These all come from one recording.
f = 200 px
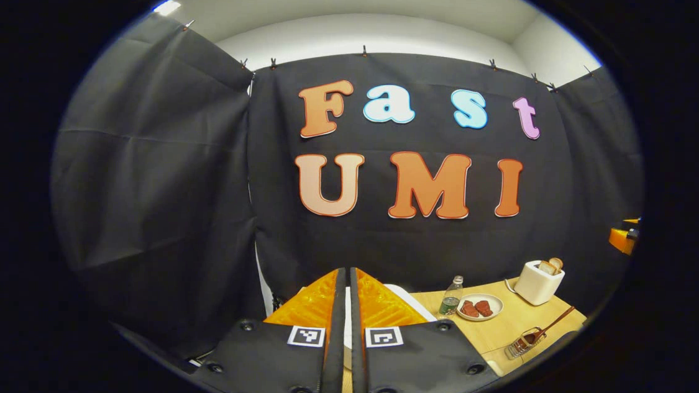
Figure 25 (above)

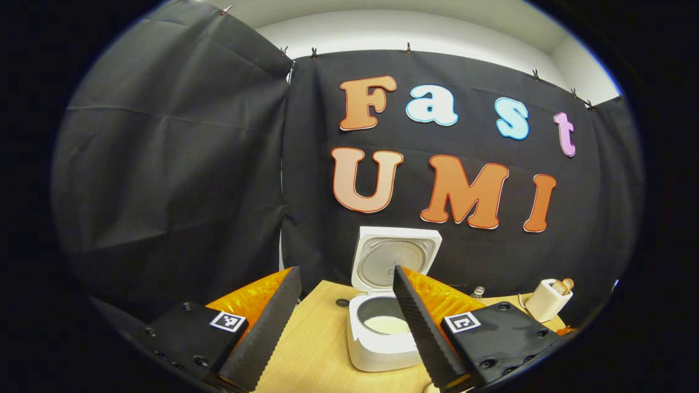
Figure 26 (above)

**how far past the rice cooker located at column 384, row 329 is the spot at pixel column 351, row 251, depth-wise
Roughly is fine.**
Roughly 20 inches.

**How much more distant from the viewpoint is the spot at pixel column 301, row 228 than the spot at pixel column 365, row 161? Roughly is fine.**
Roughly 6 inches.

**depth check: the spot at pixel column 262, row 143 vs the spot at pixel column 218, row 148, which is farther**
The spot at pixel column 262, row 143.

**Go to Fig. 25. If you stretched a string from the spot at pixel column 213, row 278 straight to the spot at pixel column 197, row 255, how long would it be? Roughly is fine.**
Roughly 6 inches.

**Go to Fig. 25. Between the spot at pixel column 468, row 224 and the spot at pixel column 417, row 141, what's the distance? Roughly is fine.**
Roughly 19 inches.

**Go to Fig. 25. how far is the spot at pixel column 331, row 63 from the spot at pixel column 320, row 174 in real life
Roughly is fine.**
Roughly 28 inches.

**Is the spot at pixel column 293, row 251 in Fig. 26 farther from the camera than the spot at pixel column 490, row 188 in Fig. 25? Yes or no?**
Yes.

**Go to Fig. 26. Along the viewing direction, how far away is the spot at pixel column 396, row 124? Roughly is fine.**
Roughly 32 inches.

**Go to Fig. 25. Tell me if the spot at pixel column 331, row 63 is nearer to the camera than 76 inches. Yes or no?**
Yes.

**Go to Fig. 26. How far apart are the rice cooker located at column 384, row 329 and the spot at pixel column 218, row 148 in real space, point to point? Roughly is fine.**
Roughly 35 inches.

